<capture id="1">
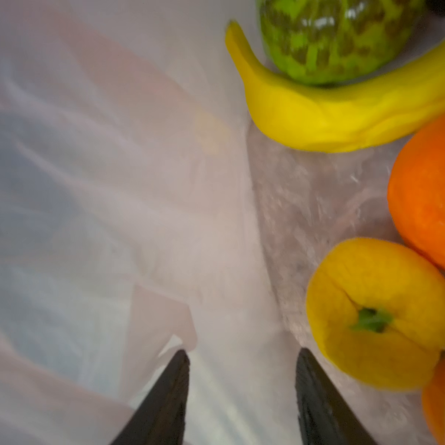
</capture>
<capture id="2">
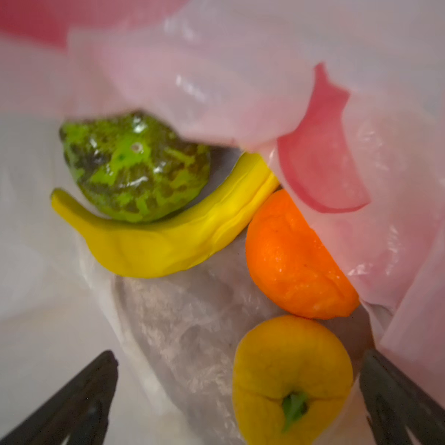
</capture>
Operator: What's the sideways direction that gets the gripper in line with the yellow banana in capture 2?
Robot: left
